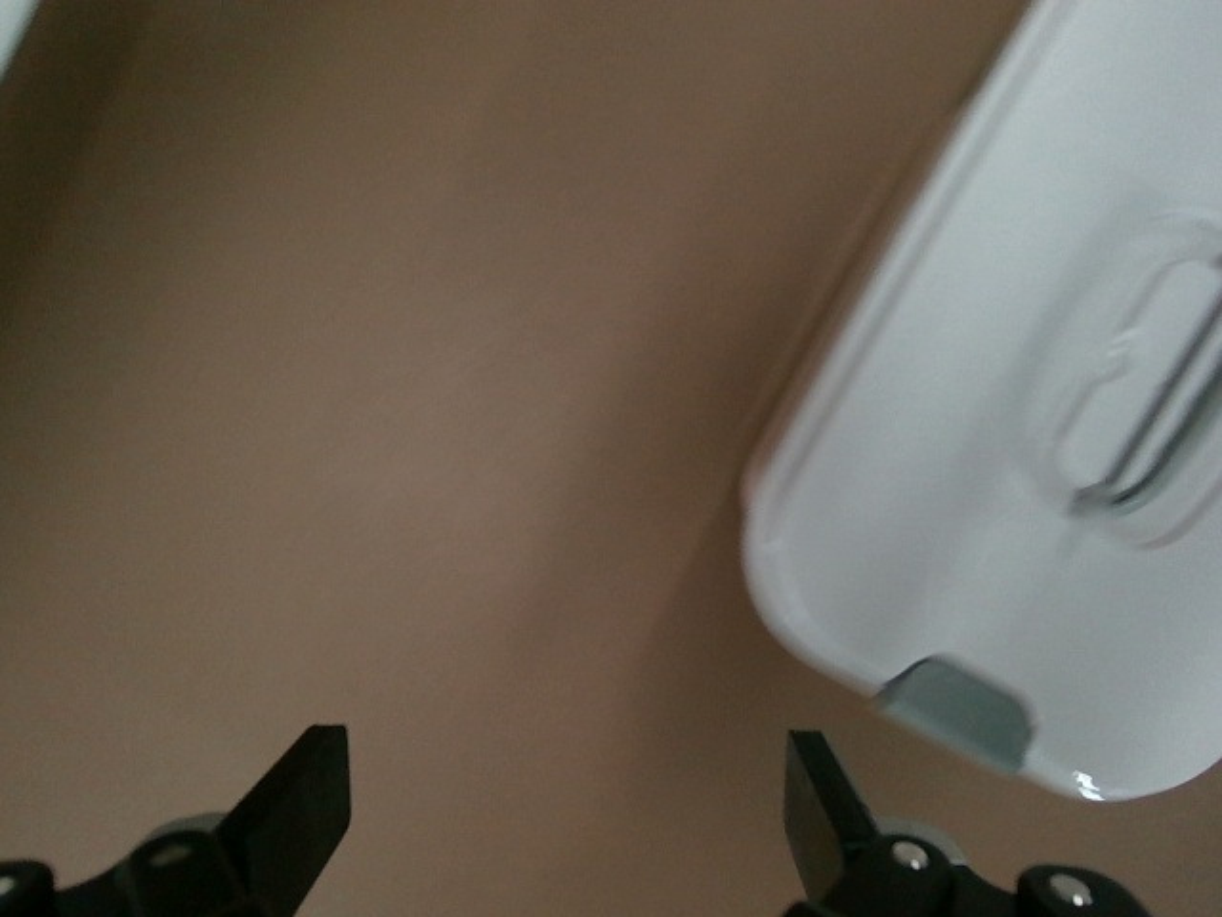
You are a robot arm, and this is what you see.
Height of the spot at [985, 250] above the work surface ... 14.3 cm
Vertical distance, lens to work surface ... 42.1 cm
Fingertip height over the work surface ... 26.6 cm
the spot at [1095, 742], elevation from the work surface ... 14.6 cm
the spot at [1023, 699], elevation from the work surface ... 14.6 cm
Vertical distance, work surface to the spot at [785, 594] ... 13.8 cm
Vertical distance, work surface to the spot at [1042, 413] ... 14.4 cm
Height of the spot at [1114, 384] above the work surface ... 14.4 cm
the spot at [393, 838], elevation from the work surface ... 0.0 cm
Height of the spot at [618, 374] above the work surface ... 0.0 cm
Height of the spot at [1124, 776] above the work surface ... 14.6 cm
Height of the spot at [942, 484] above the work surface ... 14.4 cm
